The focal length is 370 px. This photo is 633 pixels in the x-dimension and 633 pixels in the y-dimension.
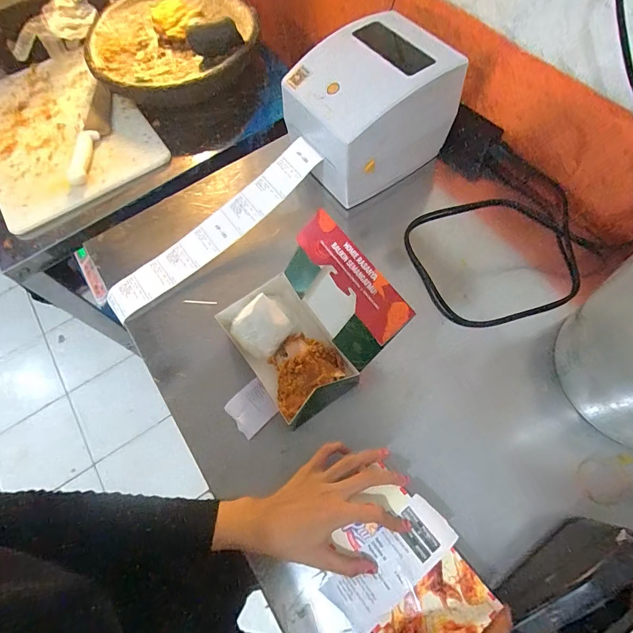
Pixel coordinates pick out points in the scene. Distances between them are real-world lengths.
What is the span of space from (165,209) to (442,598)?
2.135ft

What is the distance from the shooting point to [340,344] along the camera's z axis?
456 mm

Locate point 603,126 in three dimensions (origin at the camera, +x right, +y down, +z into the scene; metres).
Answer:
(0.383, -0.254, 0.495)

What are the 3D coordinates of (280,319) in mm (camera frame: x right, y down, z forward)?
(-46, 4, 485)

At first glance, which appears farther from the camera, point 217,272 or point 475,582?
point 217,272

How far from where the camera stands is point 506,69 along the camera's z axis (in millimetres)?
564

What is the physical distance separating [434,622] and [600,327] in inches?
13.86

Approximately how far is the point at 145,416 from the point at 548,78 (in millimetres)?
1455

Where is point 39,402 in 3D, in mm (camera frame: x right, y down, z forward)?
(-1055, 326, 1417)

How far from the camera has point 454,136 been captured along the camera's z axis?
619 millimetres

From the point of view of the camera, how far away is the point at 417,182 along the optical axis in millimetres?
665

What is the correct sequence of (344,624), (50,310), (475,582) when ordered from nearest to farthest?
(475,582)
(344,624)
(50,310)

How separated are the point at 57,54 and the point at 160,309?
0.639 m

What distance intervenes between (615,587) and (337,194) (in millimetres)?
549

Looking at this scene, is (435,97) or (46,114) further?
(46,114)

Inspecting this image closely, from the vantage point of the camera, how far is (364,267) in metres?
0.420

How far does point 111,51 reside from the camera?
2.498 feet

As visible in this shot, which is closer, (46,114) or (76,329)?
(46,114)

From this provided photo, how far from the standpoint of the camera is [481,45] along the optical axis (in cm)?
57.2

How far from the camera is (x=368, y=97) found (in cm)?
49.2

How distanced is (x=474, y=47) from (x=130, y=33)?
25.81 inches

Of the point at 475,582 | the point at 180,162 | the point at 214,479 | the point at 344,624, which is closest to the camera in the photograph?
the point at 475,582

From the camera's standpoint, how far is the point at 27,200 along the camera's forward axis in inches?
25.45
